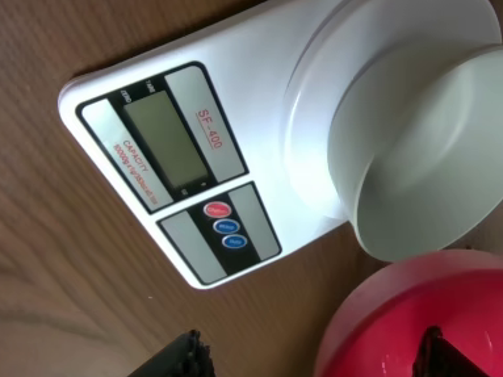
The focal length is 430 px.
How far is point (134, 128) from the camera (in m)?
0.18
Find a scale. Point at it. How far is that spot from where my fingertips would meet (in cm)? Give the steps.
Where the fingertips would meet: pixel (310, 362), depth ~ 9.5 cm
Scale: pixel (280, 129), depth ~ 21.2 cm
Ahead = object depth - fingertip depth = 21.2 - 9.5 = 11.7 cm
Right of the fingertips ~ -1.6 cm
Down from the fingertips ~ -7.4 cm
Total distance = sqrt(ahead**2 + right**2 + down**2) = sqrt(11.7**2 + (-1.6)**2 + (-7.4)**2) = 13.9 cm
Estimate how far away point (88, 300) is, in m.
0.25
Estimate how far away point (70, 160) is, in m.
0.20
